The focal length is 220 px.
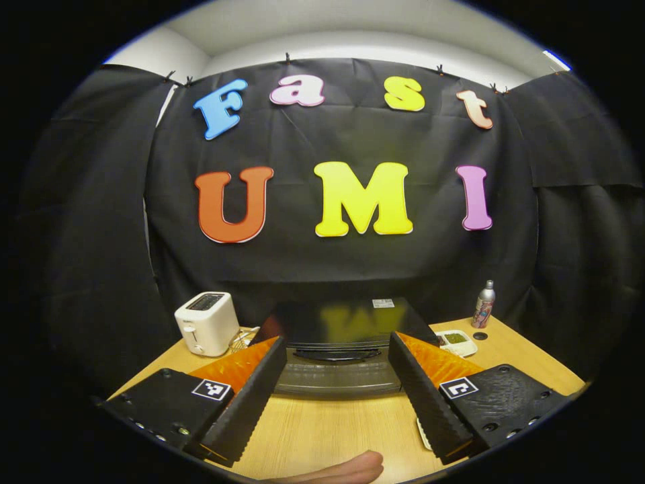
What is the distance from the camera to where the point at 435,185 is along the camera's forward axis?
67.2cm

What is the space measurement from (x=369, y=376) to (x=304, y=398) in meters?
0.144

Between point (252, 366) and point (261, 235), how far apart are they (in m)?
0.621

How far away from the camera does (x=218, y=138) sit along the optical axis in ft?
2.122

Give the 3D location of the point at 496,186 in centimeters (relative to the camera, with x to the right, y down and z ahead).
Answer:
(70.3, -26.6, 63.6)

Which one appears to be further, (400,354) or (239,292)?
(239,292)

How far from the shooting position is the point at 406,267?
2.172 feet

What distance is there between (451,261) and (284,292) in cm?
59.0

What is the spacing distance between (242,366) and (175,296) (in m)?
0.849

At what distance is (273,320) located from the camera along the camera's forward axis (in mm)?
376

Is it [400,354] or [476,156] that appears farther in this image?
[476,156]

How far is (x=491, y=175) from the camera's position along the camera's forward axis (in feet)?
2.077

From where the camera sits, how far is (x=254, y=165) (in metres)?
0.670

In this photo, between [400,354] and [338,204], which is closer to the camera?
[400,354]

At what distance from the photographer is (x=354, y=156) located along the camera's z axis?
2.213 feet

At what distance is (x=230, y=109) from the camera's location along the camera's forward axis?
63.0 cm

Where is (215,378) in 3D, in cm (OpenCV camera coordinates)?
(-5.5, 7.5, 7.5)

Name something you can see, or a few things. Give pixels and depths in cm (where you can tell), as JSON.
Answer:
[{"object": "compartment tray", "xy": [457, 341], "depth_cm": 43.0}, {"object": "wooden table", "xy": [328, 430]}, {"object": "small bottle", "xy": [483, 304], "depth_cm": 46.8}, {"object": "white toaster", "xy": [206, 323], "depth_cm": 42.1}, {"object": "electric oven", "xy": [341, 349], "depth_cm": 27.5}]
